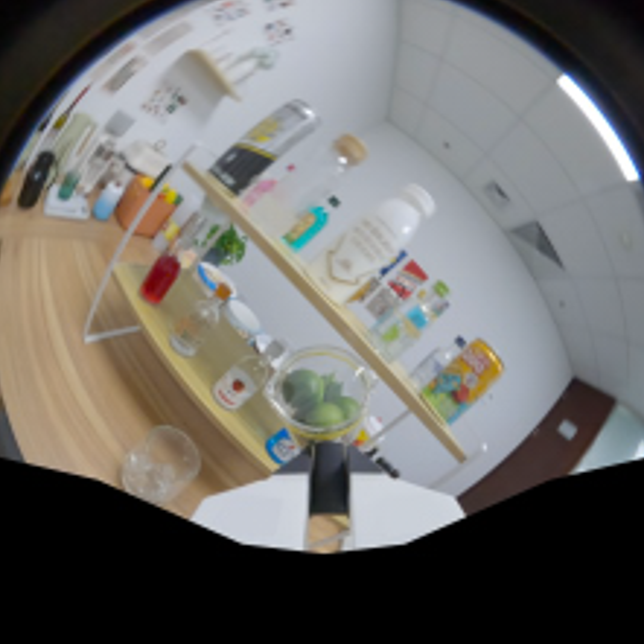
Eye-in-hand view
What's the straight distance from the surface at column 394, row 275 over to the surface at column 330, row 129?
1. 74 cm
2. 127 cm
Answer:
2
Looking at this photo, what's the depth of the surface at column 394, row 275?
1. 838 cm
2. 197 cm
3. 1731 cm
4. 406 cm
Answer:
2
Tell me how far it is between the surface at column 289, row 115 and the surface at column 190, row 362.
1. 31 cm
2. 62 cm
3. 122 cm
Answer:
1
distance from camera to the surface at column 458, row 269?
1. 87 cm
2. 190 cm
Answer:
2
please estimate depth for the surface at column 330, row 129
1. 149 cm
2. 73 cm
Answer:
1
Going by depth from the camera, is the surface at column 109, row 348 the nearer one relative to the surface at column 394, row 158?
1. Yes
2. No
Answer:
1
am i right that the surface at column 190, row 362 is further from camera than the surface at column 289, row 115
1. No
2. Yes
Answer:
2
